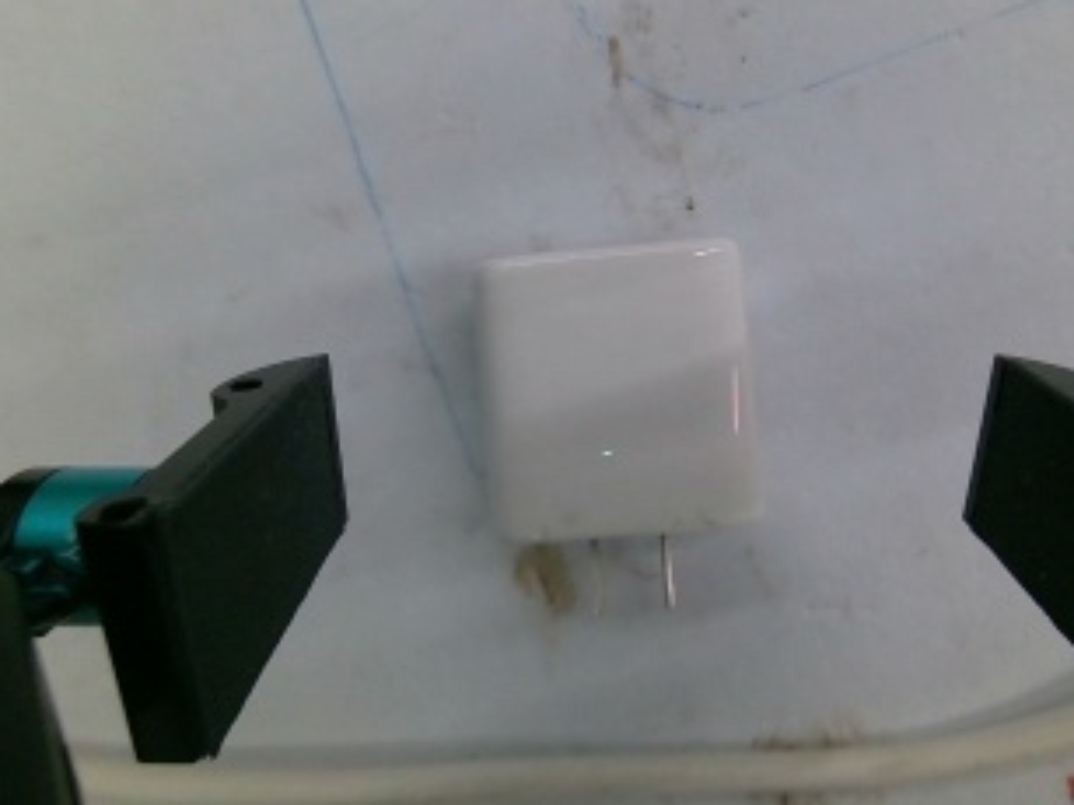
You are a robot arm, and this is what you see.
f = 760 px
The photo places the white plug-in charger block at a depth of 127mm.
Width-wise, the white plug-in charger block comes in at 45mm.
